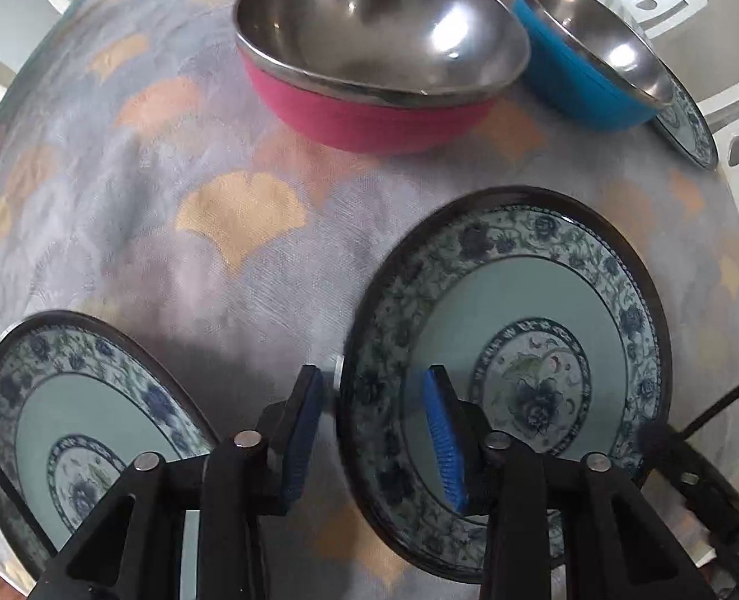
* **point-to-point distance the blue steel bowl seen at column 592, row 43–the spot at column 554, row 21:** 8.3 centimetres
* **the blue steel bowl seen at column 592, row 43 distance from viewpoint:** 14.0 centimetres
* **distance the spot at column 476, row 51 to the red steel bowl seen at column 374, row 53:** 5.4 centimetres
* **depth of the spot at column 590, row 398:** 13.2 centimetres
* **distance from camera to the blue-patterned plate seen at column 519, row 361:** 13.3 centimetres
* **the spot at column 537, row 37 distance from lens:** 11.5 centimetres
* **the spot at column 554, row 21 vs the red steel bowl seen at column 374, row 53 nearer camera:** the spot at column 554, row 21
